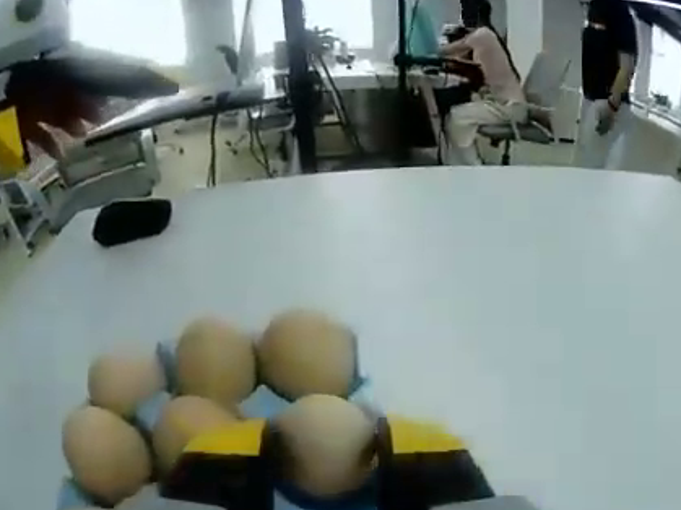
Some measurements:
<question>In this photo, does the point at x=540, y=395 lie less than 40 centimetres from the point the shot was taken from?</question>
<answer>yep</answer>
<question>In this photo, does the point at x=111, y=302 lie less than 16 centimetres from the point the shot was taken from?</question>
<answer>nope</answer>
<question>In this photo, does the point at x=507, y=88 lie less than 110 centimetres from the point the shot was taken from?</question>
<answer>nope</answer>
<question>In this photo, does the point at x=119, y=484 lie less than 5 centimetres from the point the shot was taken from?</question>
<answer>nope</answer>
